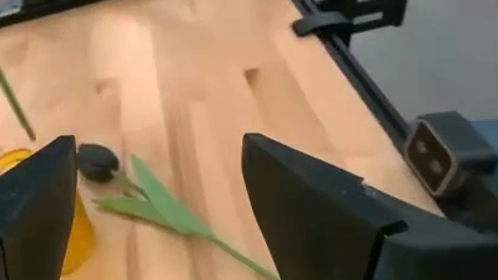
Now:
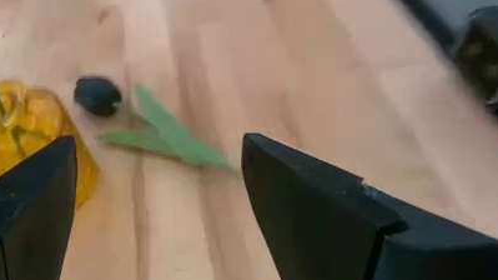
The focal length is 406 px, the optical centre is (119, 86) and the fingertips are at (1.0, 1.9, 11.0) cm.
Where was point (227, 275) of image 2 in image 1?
out of view
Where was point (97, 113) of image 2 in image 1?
[95, 179]
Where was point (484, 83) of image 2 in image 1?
[429, 177]
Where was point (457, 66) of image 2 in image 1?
[406, 161]
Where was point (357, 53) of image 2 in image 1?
[326, 140]
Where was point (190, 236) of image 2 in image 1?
out of view
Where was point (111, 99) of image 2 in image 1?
[109, 166]
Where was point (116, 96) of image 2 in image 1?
[114, 164]
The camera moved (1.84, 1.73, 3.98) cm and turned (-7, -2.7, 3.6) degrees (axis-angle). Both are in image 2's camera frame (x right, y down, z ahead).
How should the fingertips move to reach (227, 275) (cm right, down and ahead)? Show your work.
In image 1: out of view, so can't triangulate
Depth by eye ≈ 23.7 cm
Right of the camera = (x − centre x) × depth / focal length = (227 − 119) × 23.7 / 406 = 6.3 cm
Down from the camera = (y − centre y) × depth / focal length = (275 − 86) × 23.7 / 406 = 11.0 cm
From the fingertips = (right, down, depth) − fingertips = (6.3, 11.0, 23.7) − (1.0, 1.9, 11.0) = (5.3, 9.1, 12.7) cm
Is that point where the fingertips would close? no
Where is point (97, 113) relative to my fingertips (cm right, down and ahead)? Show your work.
In image 1: (95, 179)
Lens distortion: small
With the camera's turn undone = (95, 179) rotated by (7, 2.7, -3.6) degrees = (119, 129)
Disparity in x = 119 − 97 = 22 px
Pixels from centre = 119 − 119 = 0 px
Depth = (focal length × move right − pixels from centre × move ahead) / disparity = (406 × 1.84 − 0 × 3.98) / 22 = (747.04 − 0) / 22 = 747.04 / 22 = 34.0 cm
Right of the camera = (x − centre x) × depth / focal length = (97 − 119) × 34.0 / 406 = -1.8 cm
Down from the camera = (y − centre y) × depth / focal length = (113 − 86) × 34.0 / 406 = 2.3 cm
From the fingertips = (right, down, depth) − fingertips = (-1.8, 2.3, 34.0) − (1.0, 1.9, 11.0) = (-2.8, 0.4, 23.0) cm
Is that point where the fingertips would close? no
